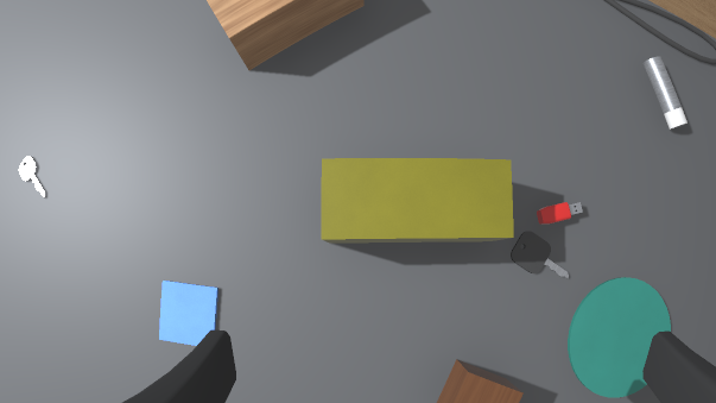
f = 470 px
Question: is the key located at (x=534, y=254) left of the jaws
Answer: No

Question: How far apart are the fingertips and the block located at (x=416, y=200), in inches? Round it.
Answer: 7 in

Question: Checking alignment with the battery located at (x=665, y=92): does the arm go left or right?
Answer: Right

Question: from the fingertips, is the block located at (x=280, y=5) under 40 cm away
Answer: Yes

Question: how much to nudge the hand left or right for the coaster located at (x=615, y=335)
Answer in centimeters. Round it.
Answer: Right 17 cm

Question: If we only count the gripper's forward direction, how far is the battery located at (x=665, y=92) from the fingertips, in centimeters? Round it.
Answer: 28 cm

